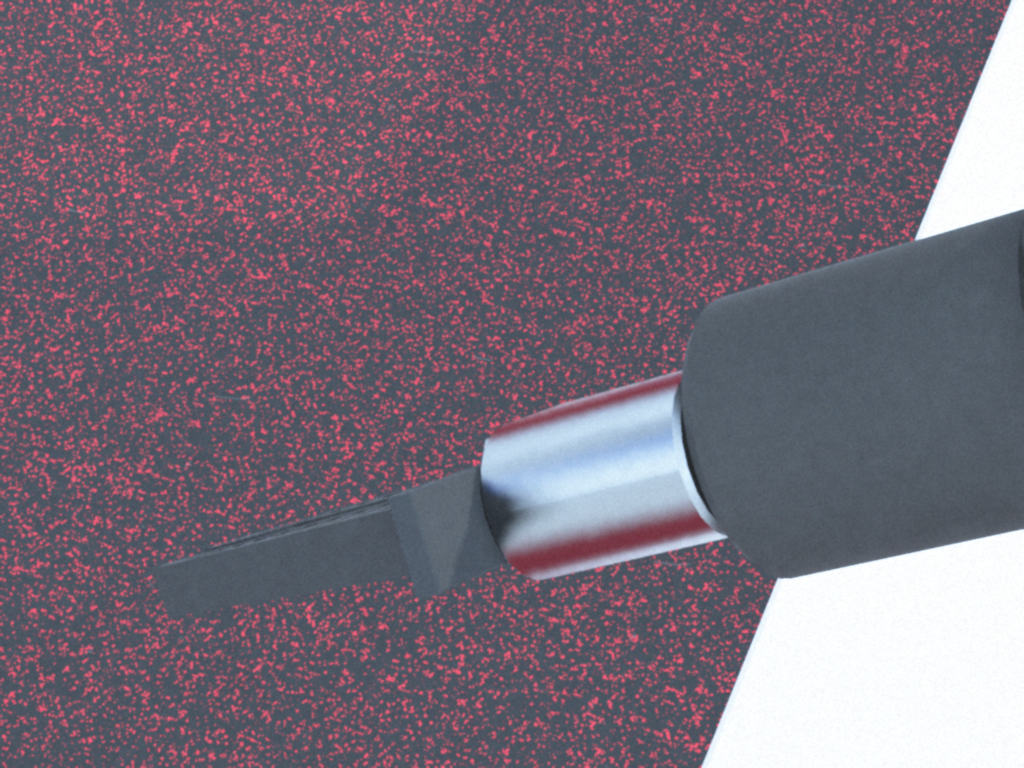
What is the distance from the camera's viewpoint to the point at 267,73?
5.099ft

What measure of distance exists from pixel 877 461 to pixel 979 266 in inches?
1.55

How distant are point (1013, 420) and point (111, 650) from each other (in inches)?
40.88

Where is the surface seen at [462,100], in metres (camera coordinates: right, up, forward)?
(-0.036, 0.208, 1.537)

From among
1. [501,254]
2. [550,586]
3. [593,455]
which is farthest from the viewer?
[501,254]

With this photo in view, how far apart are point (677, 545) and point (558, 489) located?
0.026 metres

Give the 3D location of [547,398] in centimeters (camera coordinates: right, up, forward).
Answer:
(2.4, -1.0, 141.2)

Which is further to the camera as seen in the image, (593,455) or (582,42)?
(582,42)

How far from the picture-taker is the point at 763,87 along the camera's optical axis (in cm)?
153.4

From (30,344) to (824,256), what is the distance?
55.5cm

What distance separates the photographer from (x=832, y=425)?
38.1 centimetres

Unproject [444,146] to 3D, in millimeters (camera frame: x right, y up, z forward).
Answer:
(-49, 172, 1517)

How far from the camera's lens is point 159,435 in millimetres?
1407

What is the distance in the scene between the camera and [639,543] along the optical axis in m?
0.410

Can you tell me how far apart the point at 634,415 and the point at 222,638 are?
3.161 feet

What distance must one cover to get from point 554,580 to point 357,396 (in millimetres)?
191

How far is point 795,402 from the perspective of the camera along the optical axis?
1.262ft

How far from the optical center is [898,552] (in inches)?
15.68

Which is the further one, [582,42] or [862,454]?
[582,42]

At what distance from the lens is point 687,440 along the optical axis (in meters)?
0.399

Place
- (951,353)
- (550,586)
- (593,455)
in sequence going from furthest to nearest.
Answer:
(550,586) > (593,455) > (951,353)

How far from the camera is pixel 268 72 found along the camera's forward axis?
155.5 cm

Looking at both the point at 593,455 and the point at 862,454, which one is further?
the point at 593,455
